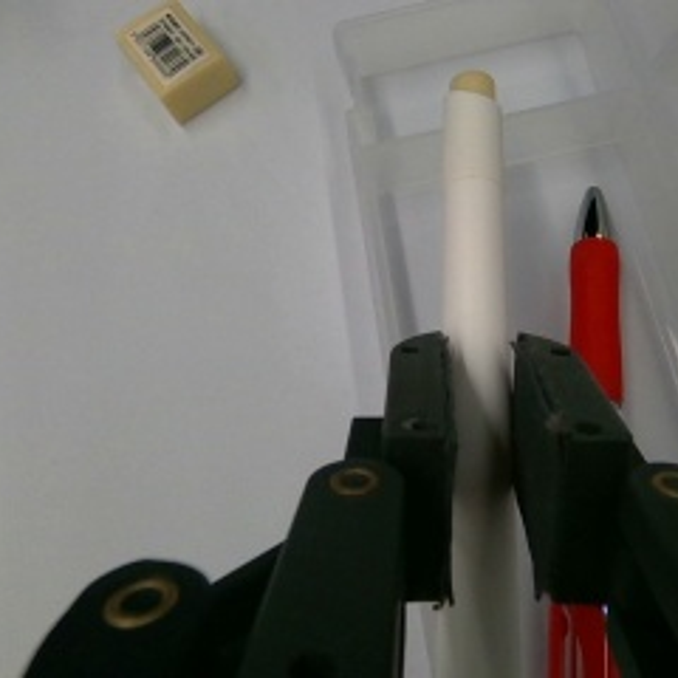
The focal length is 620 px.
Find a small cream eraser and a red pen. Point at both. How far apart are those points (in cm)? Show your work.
Small cream eraser: at (179, 60), depth: about 17.4 cm
Red pen: at (577, 651), depth: about 9.5 cm
Difference in the image plane: about 15.8 cm
Depth difference = 17.4 - 9.5 = 7.9 cm
Total distance = sqrt(difference in the image plane^2 + depth difference^2) = sqrt(15.8^2 + 7.9^2) = 17.7 cm
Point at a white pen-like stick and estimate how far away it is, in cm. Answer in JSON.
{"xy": [478, 651], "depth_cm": 7.8}
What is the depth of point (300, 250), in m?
0.16
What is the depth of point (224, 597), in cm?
5.9
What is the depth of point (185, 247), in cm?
16.8
